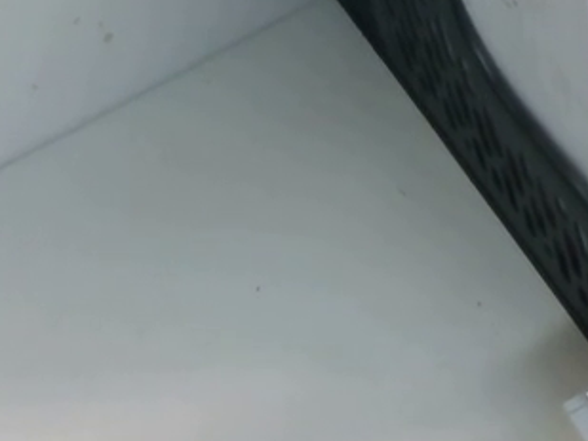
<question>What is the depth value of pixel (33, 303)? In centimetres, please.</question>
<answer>55.7 centimetres</answer>
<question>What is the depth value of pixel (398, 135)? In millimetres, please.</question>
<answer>566 millimetres</answer>
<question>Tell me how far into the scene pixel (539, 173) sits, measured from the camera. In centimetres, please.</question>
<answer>43.8 centimetres</answer>
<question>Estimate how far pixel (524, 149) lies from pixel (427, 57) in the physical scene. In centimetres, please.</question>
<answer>8.5 centimetres</answer>
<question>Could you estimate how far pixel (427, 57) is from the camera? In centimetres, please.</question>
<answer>50.5 centimetres</answer>
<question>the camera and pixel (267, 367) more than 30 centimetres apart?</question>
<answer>yes</answer>
